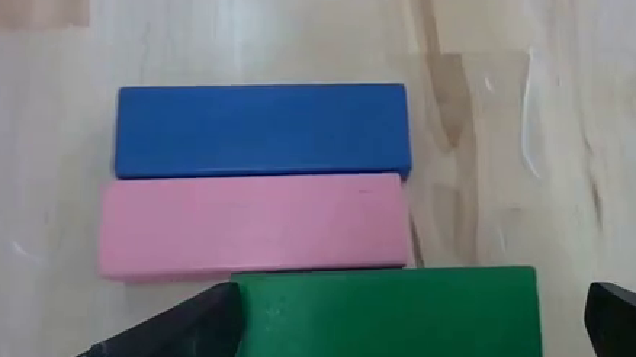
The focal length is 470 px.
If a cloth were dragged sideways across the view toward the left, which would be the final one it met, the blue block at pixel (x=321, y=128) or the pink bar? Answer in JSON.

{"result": "the pink bar"}

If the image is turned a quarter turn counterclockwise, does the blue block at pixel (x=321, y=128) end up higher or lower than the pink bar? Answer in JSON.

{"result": "higher"}

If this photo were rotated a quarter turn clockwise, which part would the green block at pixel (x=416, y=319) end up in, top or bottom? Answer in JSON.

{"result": "bottom"}

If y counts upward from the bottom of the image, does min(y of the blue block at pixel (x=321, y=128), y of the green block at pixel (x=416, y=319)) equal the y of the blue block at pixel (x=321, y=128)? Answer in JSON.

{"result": "no"}

